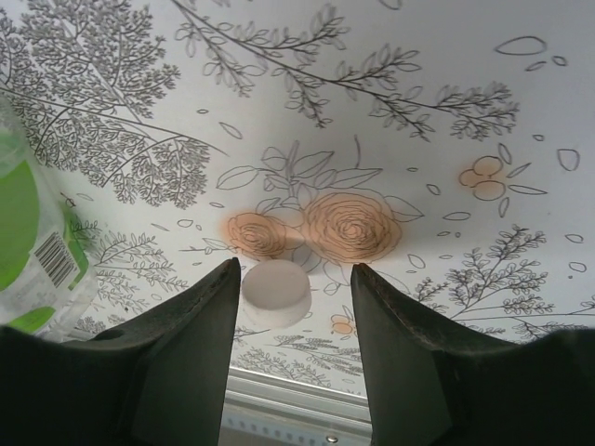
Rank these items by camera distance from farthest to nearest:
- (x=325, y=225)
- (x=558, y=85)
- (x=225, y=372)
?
1. (x=325, y=225)
2. (x=225, y=372)
3. (x=558, y=85)

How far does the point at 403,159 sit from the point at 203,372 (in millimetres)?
87

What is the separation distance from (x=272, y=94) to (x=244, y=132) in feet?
0.060

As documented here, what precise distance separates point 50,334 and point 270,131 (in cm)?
14.8

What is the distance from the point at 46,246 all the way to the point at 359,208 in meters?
0.134

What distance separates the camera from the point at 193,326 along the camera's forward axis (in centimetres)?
8.4

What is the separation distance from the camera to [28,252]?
0.149 metres

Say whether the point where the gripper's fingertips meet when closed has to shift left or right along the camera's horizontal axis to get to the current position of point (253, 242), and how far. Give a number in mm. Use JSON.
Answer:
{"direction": "left", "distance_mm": 19}

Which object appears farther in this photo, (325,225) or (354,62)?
(325,225)

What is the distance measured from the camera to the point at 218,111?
12.3 cm

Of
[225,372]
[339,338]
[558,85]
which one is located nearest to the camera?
[558,85]

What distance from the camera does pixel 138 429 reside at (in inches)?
2.45

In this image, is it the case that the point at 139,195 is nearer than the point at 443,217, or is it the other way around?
the point at 443,217

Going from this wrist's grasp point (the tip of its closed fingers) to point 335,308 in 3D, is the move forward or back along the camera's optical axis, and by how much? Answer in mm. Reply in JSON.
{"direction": "forward", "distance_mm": 35}

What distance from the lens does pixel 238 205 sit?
151 millimetres

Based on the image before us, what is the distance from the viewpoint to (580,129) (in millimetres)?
102

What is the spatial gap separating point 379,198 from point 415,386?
0.249ft

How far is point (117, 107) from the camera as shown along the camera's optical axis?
130 mm

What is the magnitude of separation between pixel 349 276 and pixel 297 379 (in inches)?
4.81

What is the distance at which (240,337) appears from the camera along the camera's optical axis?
22.7 centimetres

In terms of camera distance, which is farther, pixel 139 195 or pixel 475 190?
pixel 139 195

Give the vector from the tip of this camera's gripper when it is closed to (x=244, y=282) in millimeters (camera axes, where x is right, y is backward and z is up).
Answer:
(-21, 1, -5)

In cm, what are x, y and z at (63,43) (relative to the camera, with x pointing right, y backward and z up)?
(-7.7, -11.8, 5.8)

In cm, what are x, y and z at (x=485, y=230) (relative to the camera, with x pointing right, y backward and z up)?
(6.8, -13.2, -0.3)

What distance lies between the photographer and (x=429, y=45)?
9.6 cm

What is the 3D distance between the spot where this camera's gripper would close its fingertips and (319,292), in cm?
3.5

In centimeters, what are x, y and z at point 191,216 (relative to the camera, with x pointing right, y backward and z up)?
(-4.7, -16.1, 0.2)
